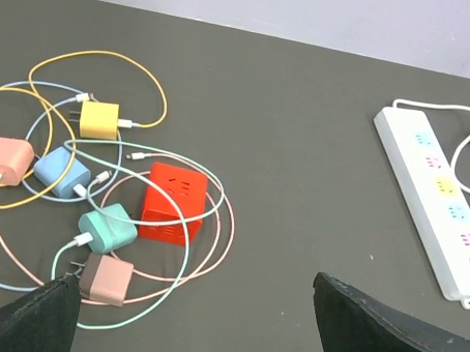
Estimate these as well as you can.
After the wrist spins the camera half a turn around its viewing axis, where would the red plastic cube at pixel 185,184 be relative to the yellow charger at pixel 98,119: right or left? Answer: Left
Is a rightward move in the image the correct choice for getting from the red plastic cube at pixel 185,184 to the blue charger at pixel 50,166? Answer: No
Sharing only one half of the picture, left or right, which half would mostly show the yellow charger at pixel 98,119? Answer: Left
